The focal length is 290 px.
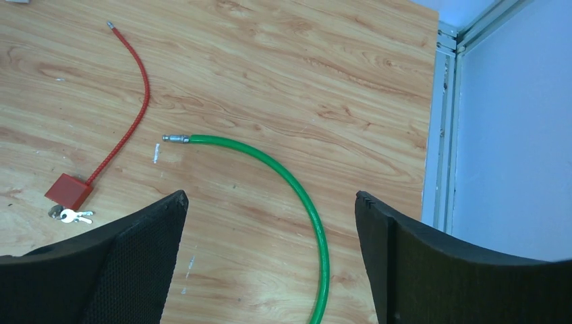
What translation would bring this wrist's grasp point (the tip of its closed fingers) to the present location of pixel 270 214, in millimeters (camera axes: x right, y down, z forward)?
(-10, 51, 228)

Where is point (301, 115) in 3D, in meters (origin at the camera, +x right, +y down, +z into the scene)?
(0.026, -0.065, 0.424)

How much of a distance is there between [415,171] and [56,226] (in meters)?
0.47

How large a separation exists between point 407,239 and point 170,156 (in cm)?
33.9

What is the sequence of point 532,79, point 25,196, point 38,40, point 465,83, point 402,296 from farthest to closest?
point 465,83, point 532,79, point 38,40, point 25,196, point 402,296

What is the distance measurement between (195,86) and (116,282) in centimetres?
35.6

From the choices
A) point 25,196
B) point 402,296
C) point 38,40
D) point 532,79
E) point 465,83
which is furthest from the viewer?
point 465,83

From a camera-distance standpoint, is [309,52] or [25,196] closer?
[25,196]

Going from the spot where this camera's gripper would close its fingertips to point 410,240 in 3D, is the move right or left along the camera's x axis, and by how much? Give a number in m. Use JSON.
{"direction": "right", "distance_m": 0.043}

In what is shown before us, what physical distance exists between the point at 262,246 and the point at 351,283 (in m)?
0.12

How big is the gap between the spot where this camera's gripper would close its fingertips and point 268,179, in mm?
240

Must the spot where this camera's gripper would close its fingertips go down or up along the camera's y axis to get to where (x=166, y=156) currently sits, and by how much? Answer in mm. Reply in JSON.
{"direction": "up", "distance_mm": 24}

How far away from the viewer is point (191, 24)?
429mm

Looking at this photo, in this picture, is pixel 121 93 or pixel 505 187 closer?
pixel 121 93

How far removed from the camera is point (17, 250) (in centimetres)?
31.1

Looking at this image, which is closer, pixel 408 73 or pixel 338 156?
pixel 338 156

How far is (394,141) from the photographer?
445mm

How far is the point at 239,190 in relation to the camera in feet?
1.24

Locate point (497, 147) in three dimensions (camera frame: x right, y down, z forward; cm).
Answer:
(32.6, -1.9, 43.8)

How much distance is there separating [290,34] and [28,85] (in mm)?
360

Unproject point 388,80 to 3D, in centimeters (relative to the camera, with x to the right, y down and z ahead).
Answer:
(17.1, -13.0, 47.3)

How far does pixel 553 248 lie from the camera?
32.7 cm

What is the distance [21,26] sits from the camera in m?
0.38

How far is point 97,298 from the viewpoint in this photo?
0.08 meters

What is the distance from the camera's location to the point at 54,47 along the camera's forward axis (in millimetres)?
379

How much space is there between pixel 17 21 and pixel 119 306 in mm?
475

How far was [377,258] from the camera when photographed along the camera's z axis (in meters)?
0.11
